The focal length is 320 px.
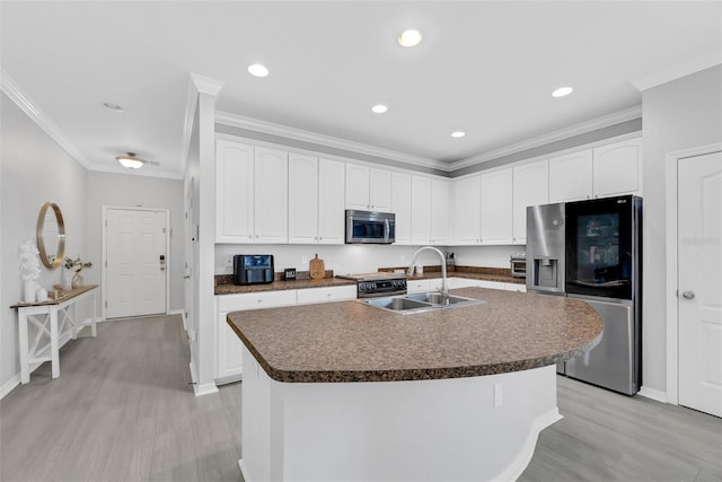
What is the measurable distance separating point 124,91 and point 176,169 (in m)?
3.23

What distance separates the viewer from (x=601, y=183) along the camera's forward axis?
332 cm

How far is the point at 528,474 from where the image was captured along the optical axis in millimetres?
1786

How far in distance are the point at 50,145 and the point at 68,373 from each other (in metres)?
2.63

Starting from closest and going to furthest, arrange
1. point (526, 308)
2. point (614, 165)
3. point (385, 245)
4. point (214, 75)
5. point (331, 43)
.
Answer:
point (526, 308)
point (331, 43)
point (214, 75)
point (614, 165)
point (385, 245)

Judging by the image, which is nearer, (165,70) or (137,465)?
(137,465)

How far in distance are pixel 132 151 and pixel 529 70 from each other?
528 centimetres

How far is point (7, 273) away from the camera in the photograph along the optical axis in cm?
287

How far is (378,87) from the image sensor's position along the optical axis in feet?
9.25

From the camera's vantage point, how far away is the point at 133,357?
12.3 feet

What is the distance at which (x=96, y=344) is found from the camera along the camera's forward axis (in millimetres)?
4223

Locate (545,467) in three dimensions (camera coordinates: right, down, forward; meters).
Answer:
(1.06, 1.30, 1.84)

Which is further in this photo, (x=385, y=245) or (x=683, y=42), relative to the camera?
(x=385, y=245)

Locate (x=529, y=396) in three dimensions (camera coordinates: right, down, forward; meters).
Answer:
(0.98, 0.91, 1.87)

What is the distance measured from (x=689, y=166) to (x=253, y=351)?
3.39 meters

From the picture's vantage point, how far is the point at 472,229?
15.7 feet

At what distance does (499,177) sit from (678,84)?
1989mm

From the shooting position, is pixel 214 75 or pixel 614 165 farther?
pixel 614 165

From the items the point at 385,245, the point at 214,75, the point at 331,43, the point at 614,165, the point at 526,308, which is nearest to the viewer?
the point at 526,308

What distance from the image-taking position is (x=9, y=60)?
244 cm

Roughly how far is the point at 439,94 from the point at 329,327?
8.01ft

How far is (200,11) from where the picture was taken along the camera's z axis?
1.92 m

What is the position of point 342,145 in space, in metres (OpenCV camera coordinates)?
(-0.24, -1.26, 4.21)
